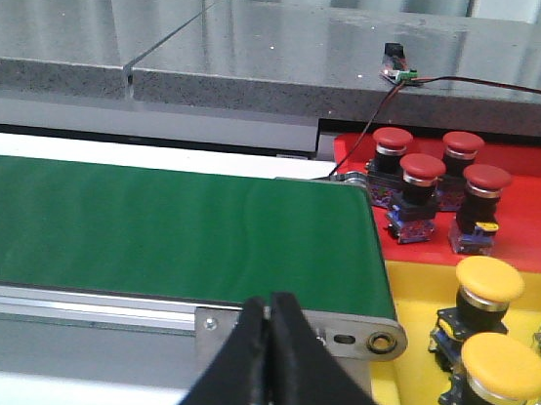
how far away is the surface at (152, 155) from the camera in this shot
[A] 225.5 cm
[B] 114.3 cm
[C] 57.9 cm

C

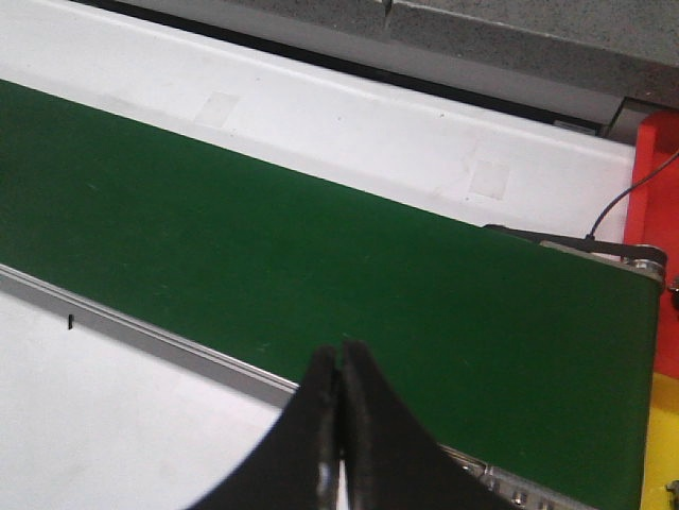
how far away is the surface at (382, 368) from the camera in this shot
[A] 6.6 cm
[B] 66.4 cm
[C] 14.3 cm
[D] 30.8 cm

D

